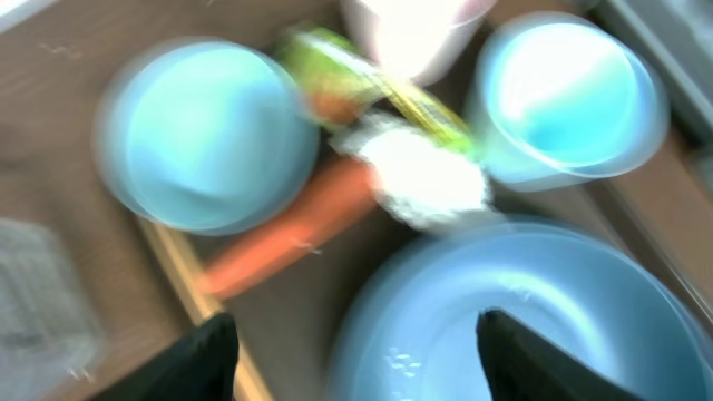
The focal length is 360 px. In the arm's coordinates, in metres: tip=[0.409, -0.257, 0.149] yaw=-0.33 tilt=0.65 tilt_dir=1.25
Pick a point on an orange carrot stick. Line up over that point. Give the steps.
Orange carrot stick: at (335, 201)
Where the gripper would land: (359, 293)
Error right in the picture ≈ -0.015 m
Error up in the picture ≈ 0.060 m
Picture right, in the arm's axes = (cos(yaw), sin(yaw)) = (cos(-0.33), sin(-0.33)) = (0.946, -0.324)
Picture up, in the arm's axes = (-sin(yaw), cos(yaw)) = (0.324, 0.946)
Move = error right × picture right + error up × picture up = -0.015 × (0.946, -0.324) + 0.060 × (0.324, 0.946) = (0.005, 0.062) m
New position = tip + move = (0.409, -0.257) + (0.005, 0.062) = (0.414, -0.195) m
Distance to move = √(0.005² + 0.062²) = 0.062 m
Lined up before the move (within 0.02 m)? 0.062 ≥ 0.02, so no
